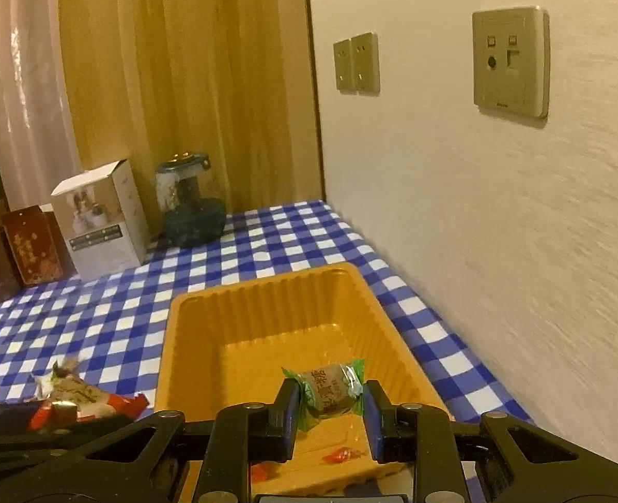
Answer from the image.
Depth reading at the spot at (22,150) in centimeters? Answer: ~130.2 centimetres
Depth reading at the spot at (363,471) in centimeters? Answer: ~20.5 centimetres
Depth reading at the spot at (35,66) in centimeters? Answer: ~118.5 centimetres
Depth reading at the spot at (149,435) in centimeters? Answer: ~7.9 centimetres
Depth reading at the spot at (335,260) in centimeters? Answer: ~59.3 centimetres
